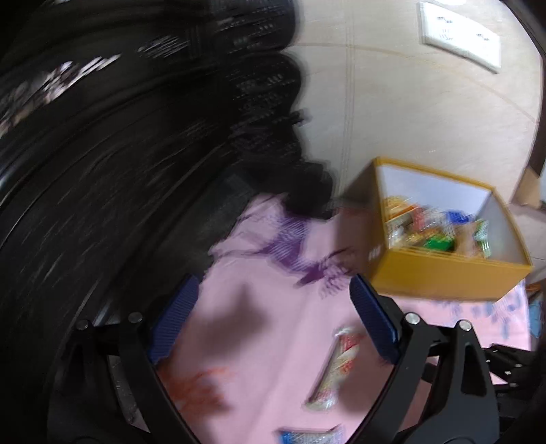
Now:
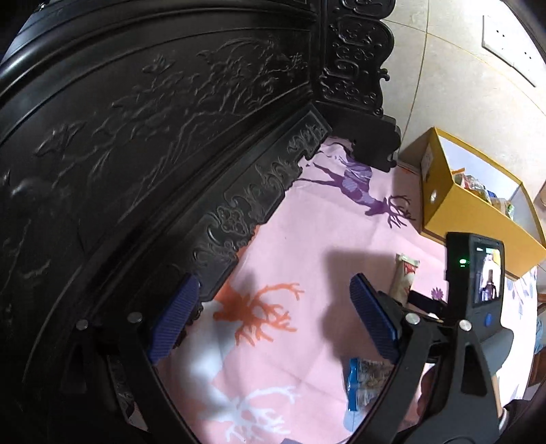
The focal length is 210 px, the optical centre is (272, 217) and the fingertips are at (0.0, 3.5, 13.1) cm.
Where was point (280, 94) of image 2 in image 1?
[182, 177]
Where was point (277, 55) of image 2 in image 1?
[166, 139]
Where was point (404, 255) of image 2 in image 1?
[343, 328]
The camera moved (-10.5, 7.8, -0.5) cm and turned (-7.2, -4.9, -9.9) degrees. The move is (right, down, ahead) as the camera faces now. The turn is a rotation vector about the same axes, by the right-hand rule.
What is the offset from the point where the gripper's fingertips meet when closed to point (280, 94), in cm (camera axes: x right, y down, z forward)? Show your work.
Same point in image 1: (182, 177)
Lens distortion: too large to triangulate
Depth by eye ~ 27.2 cm
Right of the camera ~ 1.2 cm
Down from the camera ~ -18.0 cm
From the fingertips = (right, down, depth) - fingertips = (1.2, -18.0, 27.2) - (0.0, 3.5, 13.1) = (1.2, -21.5, 14.1) cm
Between the fingers? no
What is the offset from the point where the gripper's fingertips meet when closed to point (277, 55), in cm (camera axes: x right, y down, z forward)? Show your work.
Same point in image 1: (166, 139)
Lens distortion: too large to triangulate
Depth by eye ~ 22.0 cm
Right of the camera ~ 0.7 cm
Down from the camera ~ -21.7 cm
From the fingertips = (right, down, depth) - fingertips = (0.7, -21.7, 22.0) - (0.0, 3.5, 13.1) = (0.7, -25.2, 8.9) cm
Between the fingers? no
